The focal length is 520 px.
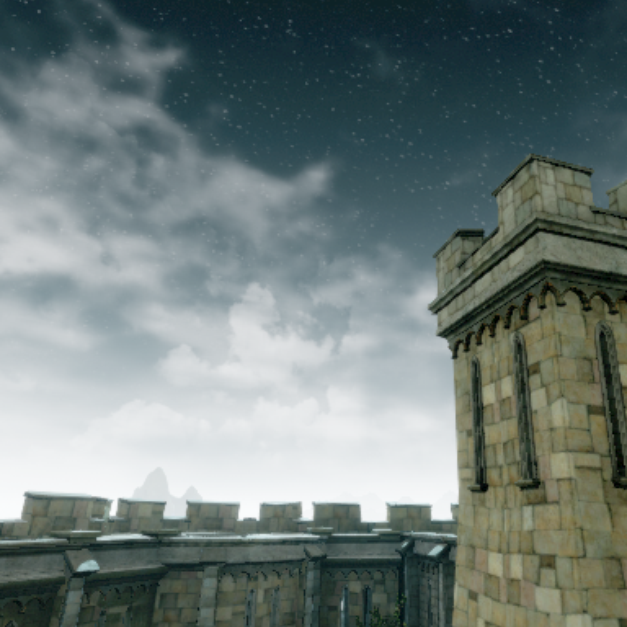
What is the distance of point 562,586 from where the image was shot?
681 cm

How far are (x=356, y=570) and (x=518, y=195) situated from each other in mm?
18280

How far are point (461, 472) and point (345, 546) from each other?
44.5 feet

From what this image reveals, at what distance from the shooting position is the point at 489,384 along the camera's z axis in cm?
961

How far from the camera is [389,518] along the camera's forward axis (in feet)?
86.8

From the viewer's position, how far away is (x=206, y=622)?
17.7 m

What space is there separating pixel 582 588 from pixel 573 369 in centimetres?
309

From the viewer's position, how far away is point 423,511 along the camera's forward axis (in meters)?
26.7

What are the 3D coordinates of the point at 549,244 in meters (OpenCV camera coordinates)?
(3.89, -1.13, 8.15)

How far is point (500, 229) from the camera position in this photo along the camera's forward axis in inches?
372

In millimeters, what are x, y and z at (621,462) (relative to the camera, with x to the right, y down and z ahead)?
(4737, 2301, 7414)

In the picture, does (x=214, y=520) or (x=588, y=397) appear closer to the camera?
(x=588, y=397)

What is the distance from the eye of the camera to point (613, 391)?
7.78 m

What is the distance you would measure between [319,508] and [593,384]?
66.9ft

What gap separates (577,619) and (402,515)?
69.1ft

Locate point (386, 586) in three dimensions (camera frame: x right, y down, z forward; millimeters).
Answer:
(3196, 11689, 21784)

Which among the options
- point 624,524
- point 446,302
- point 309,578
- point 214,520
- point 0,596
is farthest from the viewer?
point 214,520

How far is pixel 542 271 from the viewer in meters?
8.17

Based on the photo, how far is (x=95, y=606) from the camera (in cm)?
1650

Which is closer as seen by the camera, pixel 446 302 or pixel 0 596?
pixel 446 302

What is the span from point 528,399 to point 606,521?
2131 mm

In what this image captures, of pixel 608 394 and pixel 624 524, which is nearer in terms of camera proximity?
pixel 624 524

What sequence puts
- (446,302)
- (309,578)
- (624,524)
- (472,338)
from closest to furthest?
(624,524), (472,338), (446,302), (309,578)
